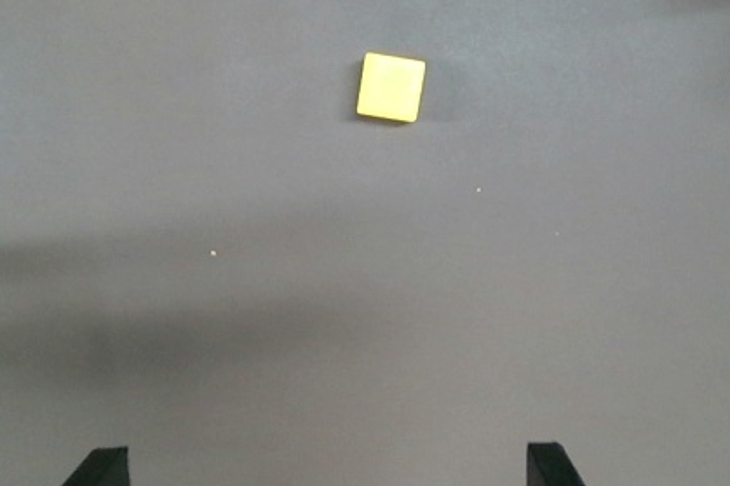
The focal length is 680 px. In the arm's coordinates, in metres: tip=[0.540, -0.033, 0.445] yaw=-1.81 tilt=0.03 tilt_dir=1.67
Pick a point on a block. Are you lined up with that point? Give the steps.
Block: at (391, 86)
Going straight down, the gripper lands at: (369, 216)
Error right in the image ≈ 0.020 m
Error up in the image ≈ 0.111 m
Image right, in the arm's axes = (cos(yaw), sin(yaw)) = (cos(-1.81), sin(-1.81)) = (-0.237, -0.972)
Image up, in the arm's axes = (-sin(yaw), cos(yaw)) = (0.972, -0.237)
Move = error right × image right + error up × image up = 0.020 × (-0.237, -0.972) + 0.111 × (0.972, -0.237) = (0.103, -0.046) m
Target = tip + move = (0.540, -0.033) + (0.103, -0.046) = (0.643, -0.079) m
Length of the move = √(0.103² + (-0.046)²) = 0.113 m
Lined up (within 0.02 m)? 0.113 ≥ 0.02, so no
